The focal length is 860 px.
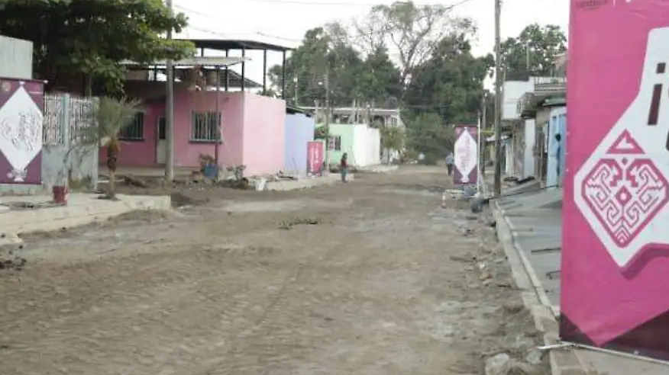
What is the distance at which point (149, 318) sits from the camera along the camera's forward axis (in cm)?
715

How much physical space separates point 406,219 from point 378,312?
35.6ft

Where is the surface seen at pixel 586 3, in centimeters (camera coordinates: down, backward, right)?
(-111, -511, 152)

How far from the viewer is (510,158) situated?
5116 cm

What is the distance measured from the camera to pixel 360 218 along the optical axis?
59.9ft

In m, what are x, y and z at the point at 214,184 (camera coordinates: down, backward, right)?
(-0.10, -28.42, -3.91)

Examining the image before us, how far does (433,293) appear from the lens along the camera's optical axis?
8.87 m

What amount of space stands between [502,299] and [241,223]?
8545 millimetres

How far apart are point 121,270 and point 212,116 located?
22456mm

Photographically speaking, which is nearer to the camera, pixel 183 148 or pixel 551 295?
pixel 551 295

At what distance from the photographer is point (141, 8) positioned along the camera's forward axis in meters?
23.0

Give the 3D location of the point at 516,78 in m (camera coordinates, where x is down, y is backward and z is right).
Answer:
(-8.94, -70.04, 14.98)

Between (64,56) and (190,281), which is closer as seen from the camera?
(190,281)

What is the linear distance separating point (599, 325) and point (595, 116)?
1266 mm

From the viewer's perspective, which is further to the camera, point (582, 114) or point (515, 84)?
point (515, 84)

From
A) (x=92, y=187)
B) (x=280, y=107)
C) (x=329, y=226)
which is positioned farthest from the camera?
(x=280, y=107)

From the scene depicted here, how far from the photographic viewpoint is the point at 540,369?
5432 millimetres

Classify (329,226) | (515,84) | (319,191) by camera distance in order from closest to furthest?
(329,226), (319,191), (515,84)

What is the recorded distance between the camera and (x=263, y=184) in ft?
96.7

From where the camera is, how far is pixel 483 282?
9.62 meters

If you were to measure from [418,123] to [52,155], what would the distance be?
2221 inches

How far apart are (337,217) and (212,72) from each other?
15.7 m

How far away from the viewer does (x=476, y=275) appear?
402 inches
